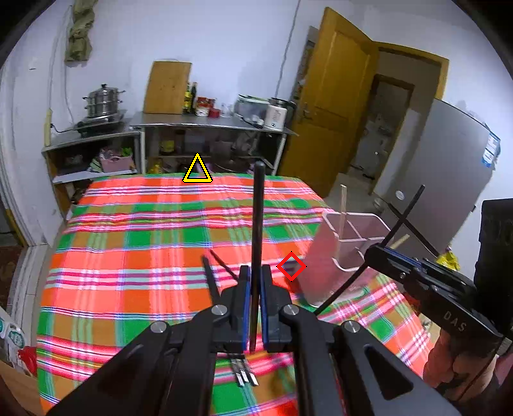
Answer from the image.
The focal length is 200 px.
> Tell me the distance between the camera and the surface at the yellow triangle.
approximately 147.8 centimeters
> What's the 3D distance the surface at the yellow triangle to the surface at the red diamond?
approximately 130.9 centimeters
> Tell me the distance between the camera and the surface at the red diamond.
approximately 38.3 centimeters
